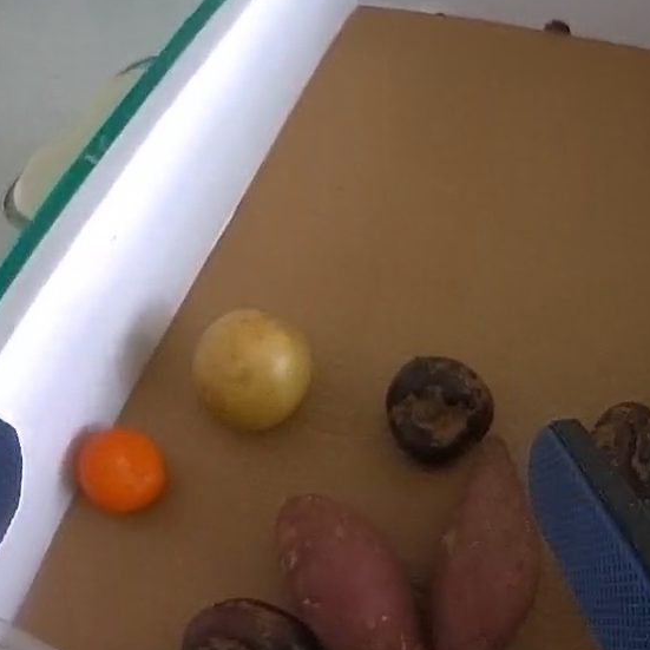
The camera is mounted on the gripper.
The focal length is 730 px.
> The dark lumpy fruit @ (439, 409) doesn't move. Which way, right or left, does the yellow round fruit @ (253, 388) need to travel in the image to reach it?
Right
> width of the yellow round fruit @ (253, 388) more than 0.092 meters? Return a boolean.
False
